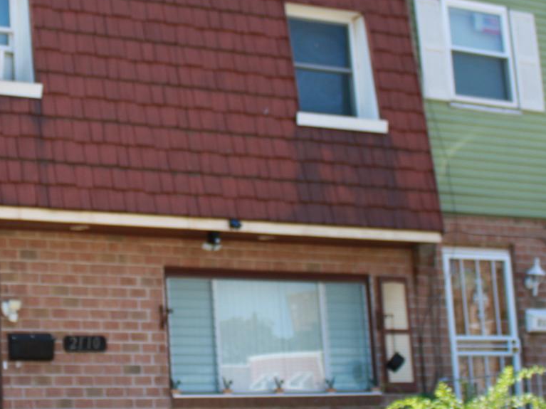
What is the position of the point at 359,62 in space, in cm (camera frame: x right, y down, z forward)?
(89, -149, 1429)

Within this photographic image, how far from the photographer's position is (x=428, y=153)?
1413 cm

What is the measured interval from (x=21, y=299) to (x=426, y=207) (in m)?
4.41

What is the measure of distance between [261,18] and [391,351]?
3613 millimetres

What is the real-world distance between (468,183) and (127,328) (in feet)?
14.8

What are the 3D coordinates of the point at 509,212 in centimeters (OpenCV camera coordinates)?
(255, 8, 1506)

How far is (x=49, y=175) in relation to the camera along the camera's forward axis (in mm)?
11462

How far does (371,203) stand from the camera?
13.5 m

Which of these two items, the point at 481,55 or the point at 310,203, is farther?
the point at 481,55

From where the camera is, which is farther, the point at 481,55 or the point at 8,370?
the point at 481,55

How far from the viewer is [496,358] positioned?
14611 mm

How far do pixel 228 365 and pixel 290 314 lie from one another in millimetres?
906

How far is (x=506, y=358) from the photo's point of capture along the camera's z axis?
1468 centimetres

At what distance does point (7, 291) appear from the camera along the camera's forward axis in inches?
456

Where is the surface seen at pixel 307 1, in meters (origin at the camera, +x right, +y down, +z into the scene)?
(0.34, -2.09, 13.93)

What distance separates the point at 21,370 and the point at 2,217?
54.8 inches

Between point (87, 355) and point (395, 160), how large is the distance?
3.90 metres

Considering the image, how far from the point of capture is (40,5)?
39.6ft

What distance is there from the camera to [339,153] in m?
13.4

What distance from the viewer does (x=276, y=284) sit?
1342 centimetres
